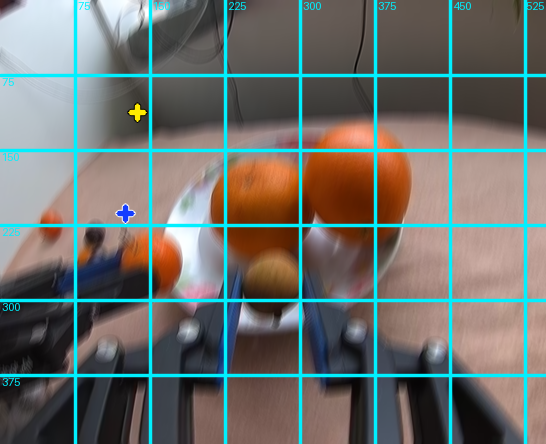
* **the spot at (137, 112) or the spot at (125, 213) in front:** the spot at (125, 213)
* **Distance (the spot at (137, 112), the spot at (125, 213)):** 38.2 cm
